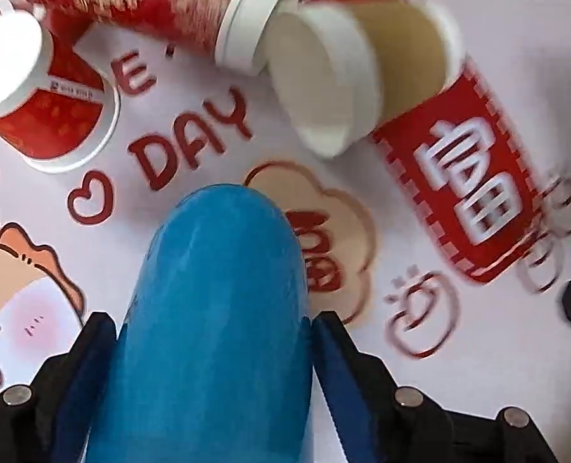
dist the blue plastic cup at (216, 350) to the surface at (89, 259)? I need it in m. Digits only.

0.136

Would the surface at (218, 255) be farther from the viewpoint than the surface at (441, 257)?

No

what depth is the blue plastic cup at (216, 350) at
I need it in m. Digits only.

0.091

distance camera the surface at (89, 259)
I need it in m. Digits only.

0.192

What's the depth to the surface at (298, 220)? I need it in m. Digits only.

0.203

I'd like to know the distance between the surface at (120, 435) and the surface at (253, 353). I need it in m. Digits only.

0.039

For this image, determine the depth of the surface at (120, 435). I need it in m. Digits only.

0.076

